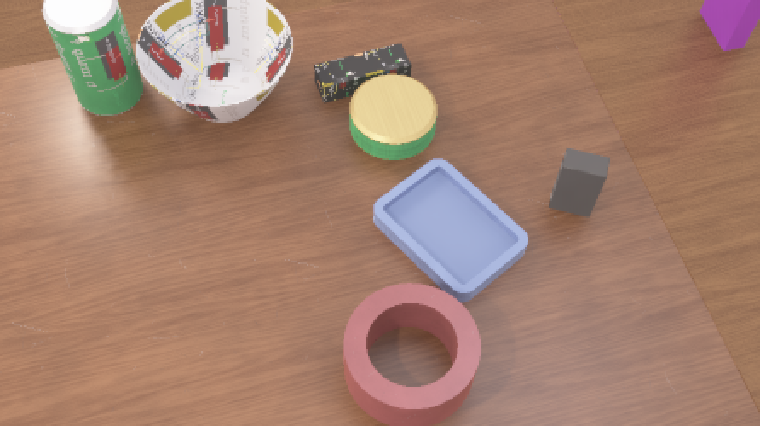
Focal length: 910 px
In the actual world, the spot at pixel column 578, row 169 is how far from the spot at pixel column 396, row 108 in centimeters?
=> 18.8 cm.
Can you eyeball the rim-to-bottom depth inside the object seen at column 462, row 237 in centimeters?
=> 1.0 cm.
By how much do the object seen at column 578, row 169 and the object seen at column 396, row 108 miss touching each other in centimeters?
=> 12.8 cm.
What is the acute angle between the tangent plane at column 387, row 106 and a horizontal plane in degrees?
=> 0°.
